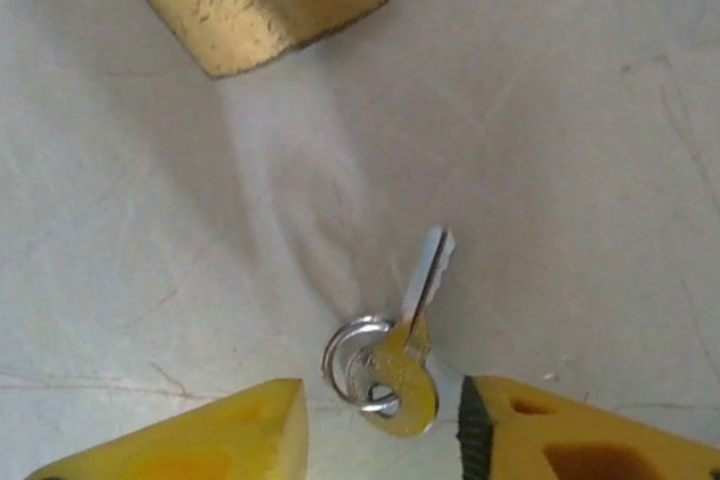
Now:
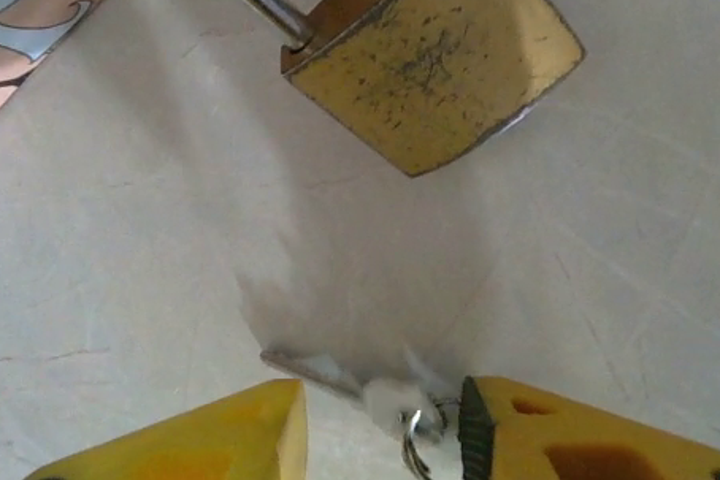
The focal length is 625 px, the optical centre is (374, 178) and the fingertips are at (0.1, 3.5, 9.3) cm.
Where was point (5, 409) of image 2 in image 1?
out of view
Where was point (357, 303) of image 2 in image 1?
[137, 200]
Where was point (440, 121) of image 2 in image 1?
[245, 25]
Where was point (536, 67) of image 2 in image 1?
out of view
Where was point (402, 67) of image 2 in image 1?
out of view
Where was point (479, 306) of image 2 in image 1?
[257, 221]
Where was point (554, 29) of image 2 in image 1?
out of view
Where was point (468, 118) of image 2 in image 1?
[273, 29]
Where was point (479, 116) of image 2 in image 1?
[283, 31]
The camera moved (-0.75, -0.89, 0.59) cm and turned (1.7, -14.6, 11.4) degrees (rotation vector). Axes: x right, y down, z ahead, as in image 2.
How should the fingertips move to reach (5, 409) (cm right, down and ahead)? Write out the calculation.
Match in image 1: out of view, so can't triangulate
Estimated depth ≈ 13.5 cm
Right of the camera ≈ -8.1 cm
Down from the camera ≈ 5.1 cm
From the fingertips = (right, down, depth) − fingertips = (-8.1, 5.1, 13.5) − (0.1, 3.5, 9.3) = (-8.2, 1.6, 4.2) cm
Would the fingertips close on that exact spot? no
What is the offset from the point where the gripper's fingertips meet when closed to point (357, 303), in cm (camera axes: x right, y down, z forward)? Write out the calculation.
Match in image 1: (137, 200)
Lens distortion: small
Corrected for the turn = (137, 200) rotated by (-1.7, 14.6, -11.4) degrees = (315, 245)
Shift in y = 245 − 303 = -58 px
Pixels from centre = 245 − 178 = 67 px
Depth = (focal length × move down − pixels from centre × move ahead) ÷ shift = (625 × (-0.89) − 67 × 0.59) ÷ (-58) = (-556.25 − 39.53) ÷ (-58) = -595.78 ÷ (-58) = 10.3 cm
Right of the camera = (x − centre x) × depth ÷ focal length = (357 − 374) × 10.3 ÷ 625 = -0.3 cm
Down from the camera = (y − centre y) × depth ÷ focal length = (303 − 178) × 10.3 ÷ 625 = 2.1 cm
From the fingertips = (right, down, depth) − fingertips = (-0.3, 2.1, 10.3) − (0.1, 3.5, 9.3) = (-0.4, -1.4, 1.0) cm
Would the fingertips close on that exact spot? no
